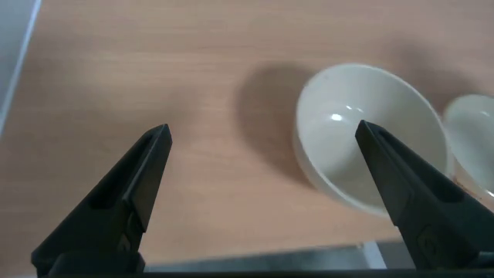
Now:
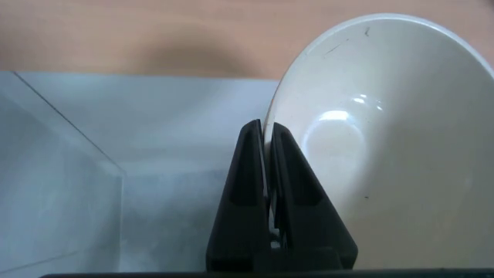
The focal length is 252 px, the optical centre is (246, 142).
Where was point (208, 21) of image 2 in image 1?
[245, 161]
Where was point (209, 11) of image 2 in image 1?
[245, 150]
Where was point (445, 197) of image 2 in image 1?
out of view
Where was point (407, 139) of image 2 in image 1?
out of view
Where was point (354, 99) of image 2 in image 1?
moved
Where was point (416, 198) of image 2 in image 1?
out of view
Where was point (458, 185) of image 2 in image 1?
out of view
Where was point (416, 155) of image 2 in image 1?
out of view
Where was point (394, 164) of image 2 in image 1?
out of view
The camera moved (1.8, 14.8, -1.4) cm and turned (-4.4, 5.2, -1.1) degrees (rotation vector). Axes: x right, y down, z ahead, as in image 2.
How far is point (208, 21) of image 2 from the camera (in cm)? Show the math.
Same point in image 1: (245, 161)
Lens distortion: small
With the camera's turn undone = (245, 161) rotated by (4.4, -5.2, 1.1) degrees = (222, 141)
Parallax in y = 141 - 21 = 120 px
Pixels from centre = 141 - 142 = -1 px
Depth = (focal length × move down - pixels from centre × move ahead) / parallax = (252 × 14.8 - (-1) × (-1.4)) / 120 = (3729.6 - 1.4) / 120 = 3728.2 / 120 = 31.1 cm
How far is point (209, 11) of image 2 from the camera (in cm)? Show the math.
Same point in image 1: (245, 150)
Lens distortion: small
With the camera's turn undone = (245, 150) rotated by (4.4, -5.2, 1.1) degrees = (222, 130)
Parallax in y = 130 - 11 = 119 px
Pixels from centre = 130 - 142 = -12 px
Depth = (focal length × move down - pixels from centre × move ahead) / parallax = (252 × 14.8 - (-12) × (-1.4)) / 119 = (3729.6 - 16.8) / 119 = 3712.8 / 119 = 31.2 cm
